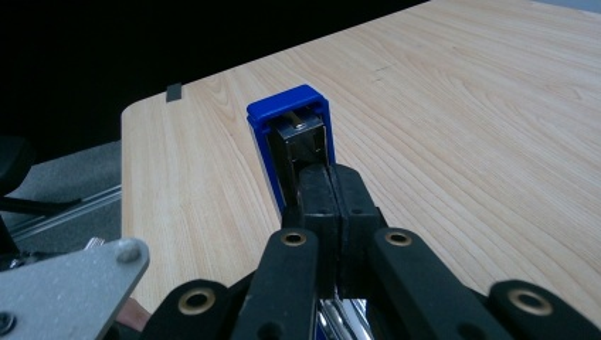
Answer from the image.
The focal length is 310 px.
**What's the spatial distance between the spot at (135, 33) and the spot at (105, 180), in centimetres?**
Around 82.3 cm.

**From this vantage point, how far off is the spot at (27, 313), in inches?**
Around 2.3 in.

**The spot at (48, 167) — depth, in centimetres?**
Around 147.1 cm.

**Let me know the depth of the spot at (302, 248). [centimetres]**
Around 6.7 cm.

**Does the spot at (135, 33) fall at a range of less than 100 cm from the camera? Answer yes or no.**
Yes.

